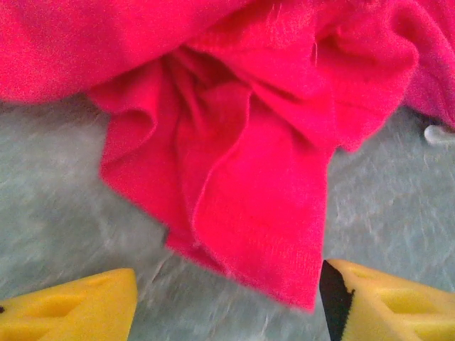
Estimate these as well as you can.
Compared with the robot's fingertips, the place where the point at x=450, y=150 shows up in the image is higher.
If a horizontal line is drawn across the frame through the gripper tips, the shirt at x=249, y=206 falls above it.
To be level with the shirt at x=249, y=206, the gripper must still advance 3 cm.
